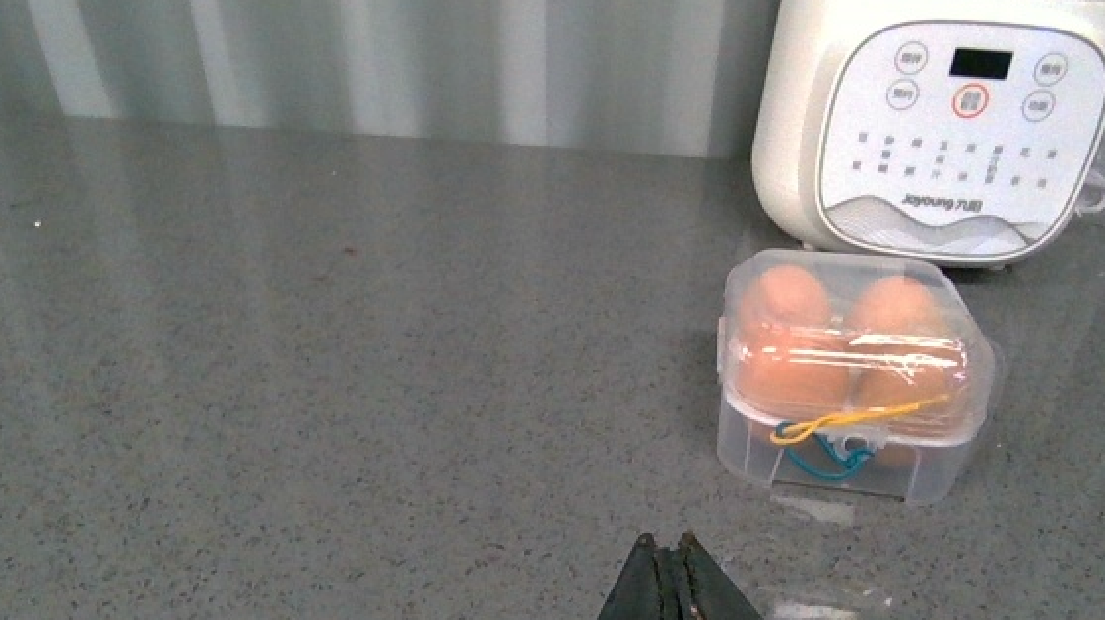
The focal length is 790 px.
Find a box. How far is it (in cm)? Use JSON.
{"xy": [853, 357], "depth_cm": 29.6}
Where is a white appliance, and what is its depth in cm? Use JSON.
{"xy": [950, 56], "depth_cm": 43.7}
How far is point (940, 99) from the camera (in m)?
0.448
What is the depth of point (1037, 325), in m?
0.468
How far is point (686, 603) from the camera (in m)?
0.083
